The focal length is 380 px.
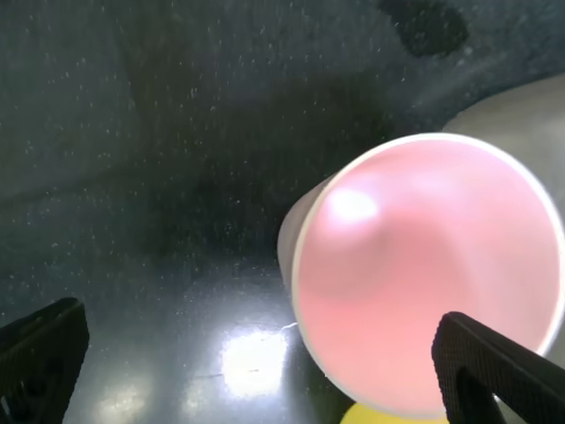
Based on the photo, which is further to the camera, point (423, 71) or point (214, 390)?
point (423, 71)

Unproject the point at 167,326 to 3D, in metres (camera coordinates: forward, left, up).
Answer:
(0.174, 0.054, -0.054)

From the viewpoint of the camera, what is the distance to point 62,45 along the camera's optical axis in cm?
16.5

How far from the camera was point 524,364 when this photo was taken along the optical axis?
0.072m

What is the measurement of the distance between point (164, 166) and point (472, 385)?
0.143 m

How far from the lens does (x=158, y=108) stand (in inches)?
6.85

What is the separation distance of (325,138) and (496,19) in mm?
113

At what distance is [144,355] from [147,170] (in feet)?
0.283

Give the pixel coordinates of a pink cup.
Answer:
[426,277]

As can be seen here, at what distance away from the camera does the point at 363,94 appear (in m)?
0.194

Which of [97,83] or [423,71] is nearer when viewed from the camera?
[97,83]

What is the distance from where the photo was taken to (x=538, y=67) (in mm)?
215

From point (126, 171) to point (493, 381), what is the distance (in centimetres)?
15.6

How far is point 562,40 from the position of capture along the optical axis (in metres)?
0.218

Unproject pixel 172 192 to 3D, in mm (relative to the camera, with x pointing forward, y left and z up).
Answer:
(175, 52, 9)

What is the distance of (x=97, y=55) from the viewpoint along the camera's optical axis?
16.8 centimetres

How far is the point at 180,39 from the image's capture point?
0.578 feet
